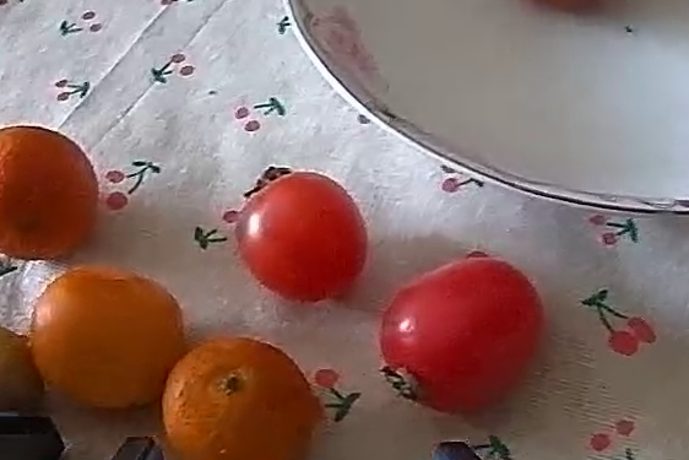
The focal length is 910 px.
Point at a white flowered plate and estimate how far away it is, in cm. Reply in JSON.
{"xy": [671, 98], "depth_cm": 22.4}
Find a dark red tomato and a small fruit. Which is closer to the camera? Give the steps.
Dark red tomato: pixel (303, 236), depth ≈ 19.9 cm
Small fruit: pixel (242, 414), depth ≈ 17.5 cm
Comparison: 17.5 < 19.9
Closer: small fruit
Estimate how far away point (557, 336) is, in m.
0.195
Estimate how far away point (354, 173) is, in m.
0.234
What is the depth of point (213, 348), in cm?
18.4
